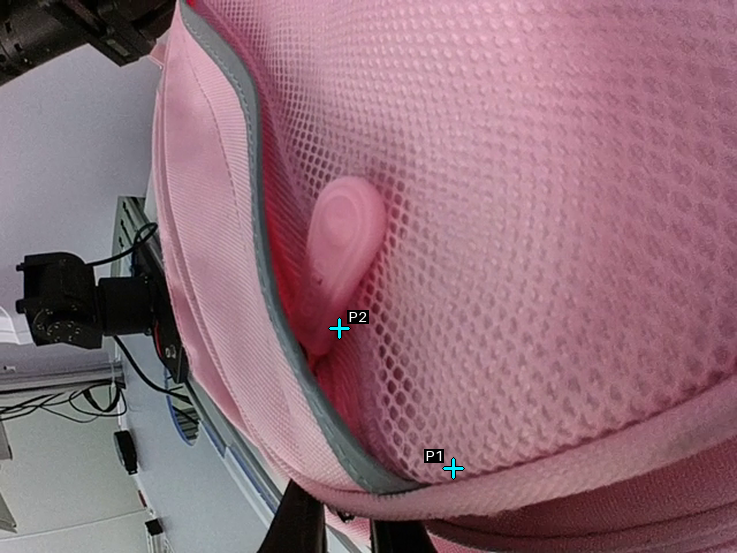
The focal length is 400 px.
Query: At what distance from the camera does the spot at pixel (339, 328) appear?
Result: 3 inches
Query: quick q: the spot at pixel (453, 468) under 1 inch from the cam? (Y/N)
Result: N
